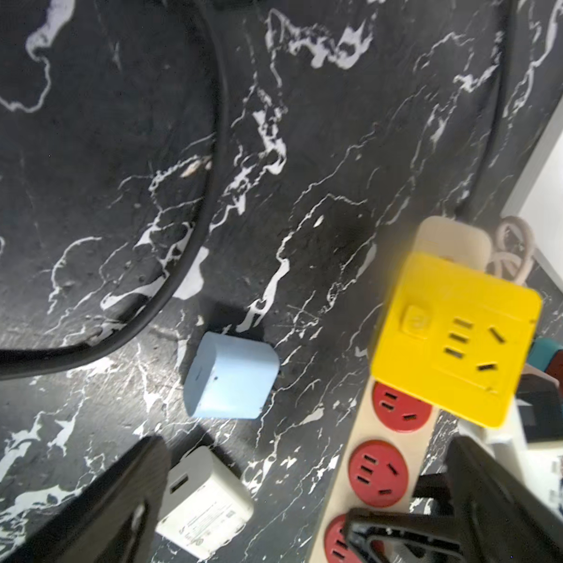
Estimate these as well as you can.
Per the wrist feed, pointing the jaws at the yellow cube adapter at [460, 321] needs a move up.
For the tool tip to get to the red socket at [379, 472], move it 4.3 centimeters right, 9.7 centimeters down and 5.7 centimeters forward.
The lateral move that lines the hand up with the yellow cube adapter at [460, 321] is 6.5 centimeters right.
Counting only the direction the gripper points, the yellow cube adapter at [460, 321] is ahead of the jaw tips by 4.9 centimeters.
